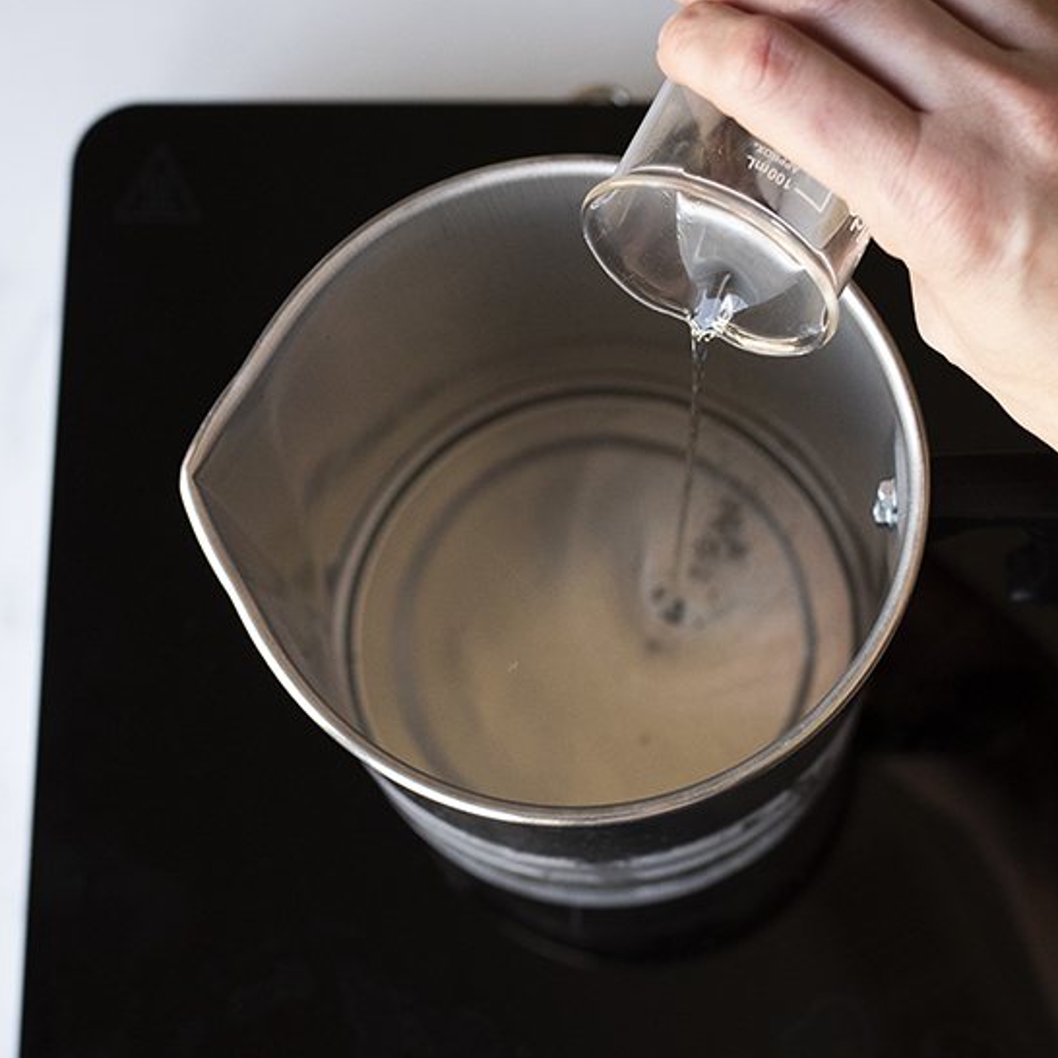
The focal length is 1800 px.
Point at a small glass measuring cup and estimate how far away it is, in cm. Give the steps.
Location: (723, 231)
Opposite edges: (622, 159), (838, 314)
Size in the image = sqrt((838 - 622)^2 + (314 - 159)^2) = 266 px
Actual size ≈ 5.1 cm
Depth = focal length * actual size / size in the image = 1800 * 5.1 / 266 = 34.5 cm
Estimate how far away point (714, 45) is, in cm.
30.7
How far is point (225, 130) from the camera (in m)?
0.457
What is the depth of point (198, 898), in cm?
40.6
